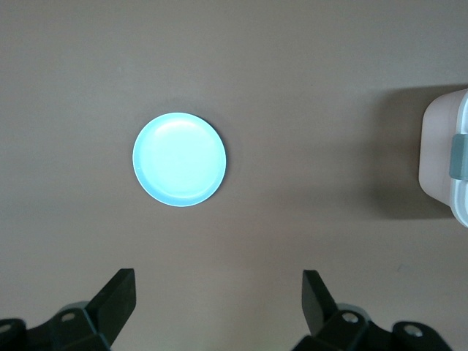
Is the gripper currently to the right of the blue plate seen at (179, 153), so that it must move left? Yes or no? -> yes
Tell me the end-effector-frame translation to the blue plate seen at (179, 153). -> 10.3 centimeters to the left; 7.7 centimeters up; 40.6 centimeters forward
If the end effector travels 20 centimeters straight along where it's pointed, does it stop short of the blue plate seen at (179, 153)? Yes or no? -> yes
